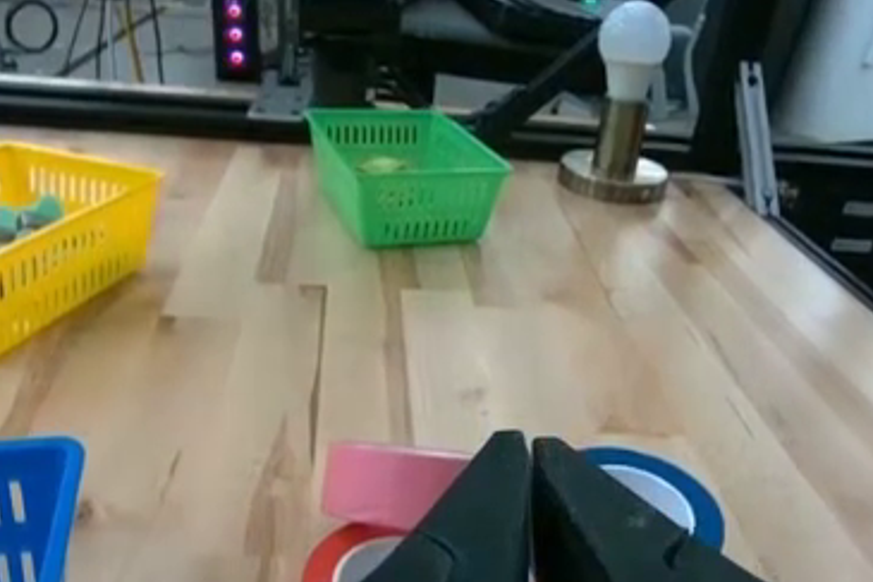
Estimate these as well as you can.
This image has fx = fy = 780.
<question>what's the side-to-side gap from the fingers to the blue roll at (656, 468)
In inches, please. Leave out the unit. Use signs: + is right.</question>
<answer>2.2</answer>
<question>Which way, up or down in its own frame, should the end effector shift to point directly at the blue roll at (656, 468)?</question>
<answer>down</answer>
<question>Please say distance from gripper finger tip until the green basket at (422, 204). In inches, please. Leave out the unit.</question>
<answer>17.1</answer>
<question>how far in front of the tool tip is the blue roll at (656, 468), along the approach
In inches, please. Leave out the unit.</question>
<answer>5.4</answer>
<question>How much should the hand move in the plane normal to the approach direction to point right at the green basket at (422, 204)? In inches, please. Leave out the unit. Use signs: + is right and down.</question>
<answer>[-1.5, 1.7]</answer>
